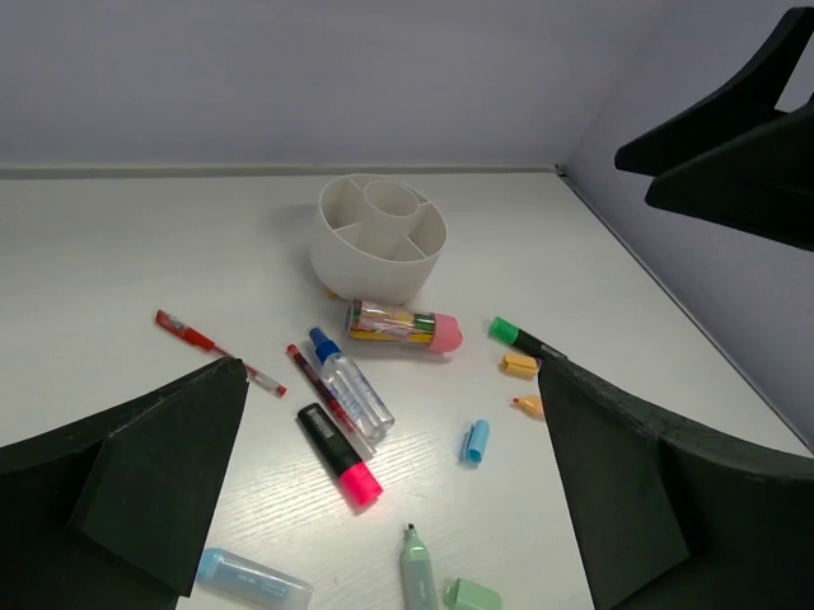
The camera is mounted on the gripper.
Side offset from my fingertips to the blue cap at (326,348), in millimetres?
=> 78 millimetres left, approximately.
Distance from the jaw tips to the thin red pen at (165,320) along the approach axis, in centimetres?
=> About 21.3 centimetres along the axis.
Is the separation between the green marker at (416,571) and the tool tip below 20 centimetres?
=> no
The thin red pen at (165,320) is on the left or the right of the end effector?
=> Left, as far as I can tell.
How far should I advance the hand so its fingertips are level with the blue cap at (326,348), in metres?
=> Roughly 0.204 metres ahead of the tips.
